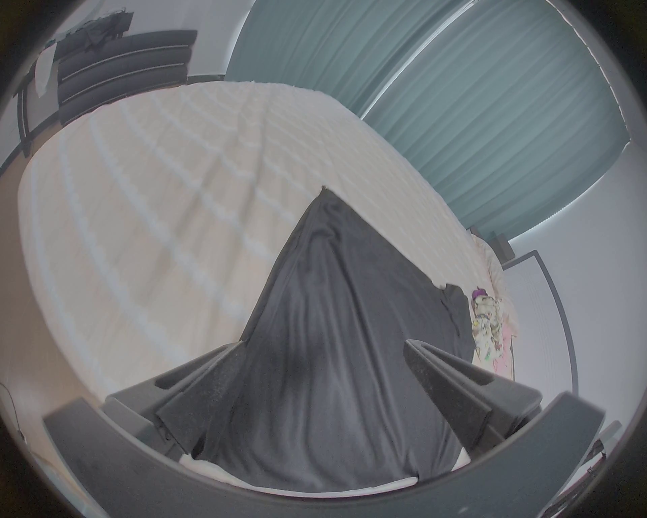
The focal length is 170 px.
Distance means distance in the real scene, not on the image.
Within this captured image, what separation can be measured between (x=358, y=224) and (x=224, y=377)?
0.318m

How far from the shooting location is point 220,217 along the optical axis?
7.85 inches

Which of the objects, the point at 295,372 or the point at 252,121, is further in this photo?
the point at 252,121

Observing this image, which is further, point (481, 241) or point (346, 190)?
point (481, 241)

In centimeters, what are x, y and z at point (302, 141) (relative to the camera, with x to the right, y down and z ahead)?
(-5.3, -29.9, 39.2)

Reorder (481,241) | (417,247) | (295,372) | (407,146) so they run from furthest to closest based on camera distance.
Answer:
(407,146)
(481,241)
(417,247)
(295,372)

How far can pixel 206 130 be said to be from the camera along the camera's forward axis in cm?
24.8

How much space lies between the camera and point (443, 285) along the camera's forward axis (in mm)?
447

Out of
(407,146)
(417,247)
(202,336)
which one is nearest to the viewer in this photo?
(202,336)

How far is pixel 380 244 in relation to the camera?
34.5cm

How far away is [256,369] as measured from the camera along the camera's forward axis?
0.487ft

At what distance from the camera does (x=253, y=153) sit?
27.9 cm

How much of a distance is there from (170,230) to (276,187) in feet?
0.565

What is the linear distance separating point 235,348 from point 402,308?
283 mm

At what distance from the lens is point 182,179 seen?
189mm

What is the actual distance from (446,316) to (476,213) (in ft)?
5.073

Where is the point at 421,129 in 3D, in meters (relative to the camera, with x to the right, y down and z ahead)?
(0.765, -1.002, 1.049)

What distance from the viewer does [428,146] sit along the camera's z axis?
1112mm

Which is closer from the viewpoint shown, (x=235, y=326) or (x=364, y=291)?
(x=235, y=326)

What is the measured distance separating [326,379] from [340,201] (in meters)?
0.306

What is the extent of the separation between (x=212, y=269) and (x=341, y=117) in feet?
2.984

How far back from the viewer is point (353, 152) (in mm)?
527

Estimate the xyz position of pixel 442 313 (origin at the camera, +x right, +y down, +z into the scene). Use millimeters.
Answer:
(296, 135, 370)
